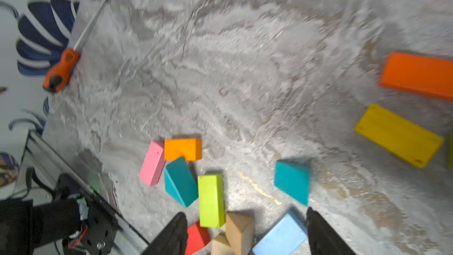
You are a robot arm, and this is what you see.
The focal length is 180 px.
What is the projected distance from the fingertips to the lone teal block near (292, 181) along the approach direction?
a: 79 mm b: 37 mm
a
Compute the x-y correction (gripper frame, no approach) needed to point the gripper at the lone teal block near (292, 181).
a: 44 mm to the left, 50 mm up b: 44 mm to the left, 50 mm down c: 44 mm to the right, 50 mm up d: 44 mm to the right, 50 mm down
d
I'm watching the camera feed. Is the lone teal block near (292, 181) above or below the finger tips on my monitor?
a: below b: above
b
